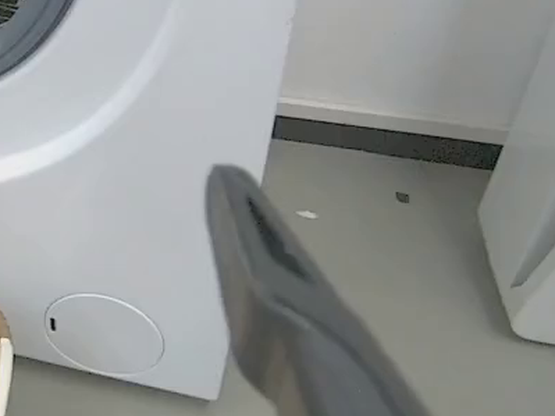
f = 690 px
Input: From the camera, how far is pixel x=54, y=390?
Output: Looks like 0.678 metres.
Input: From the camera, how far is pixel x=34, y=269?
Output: Looks like 0.582 metres.
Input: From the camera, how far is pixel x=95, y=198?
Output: Looks like 0.530 metres.
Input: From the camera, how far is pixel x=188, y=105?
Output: Looks like 0.476 metres.
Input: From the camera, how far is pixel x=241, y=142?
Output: Looks like 0.494 metres.
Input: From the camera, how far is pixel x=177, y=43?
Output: Looks like 0.446 metres.
